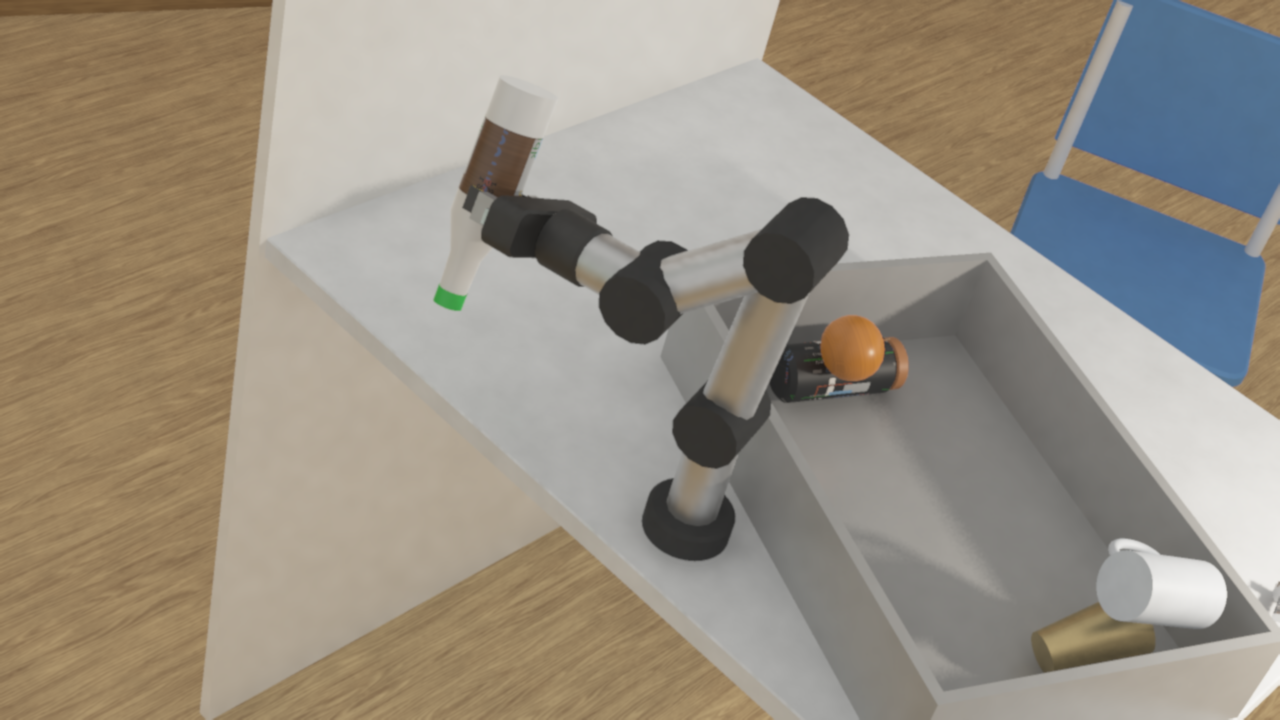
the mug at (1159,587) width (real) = 0.07 m.
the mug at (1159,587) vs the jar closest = The mug.
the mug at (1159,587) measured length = 0.13 m.
